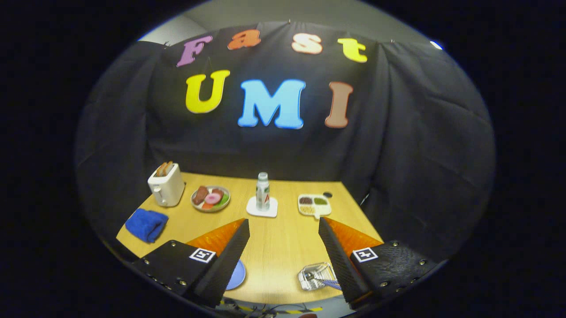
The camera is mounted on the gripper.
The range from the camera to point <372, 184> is 815 mm.
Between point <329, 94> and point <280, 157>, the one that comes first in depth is point <329, 94>.
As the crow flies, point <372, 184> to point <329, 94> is 676 mm.
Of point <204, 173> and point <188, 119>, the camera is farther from point <204, 173>.
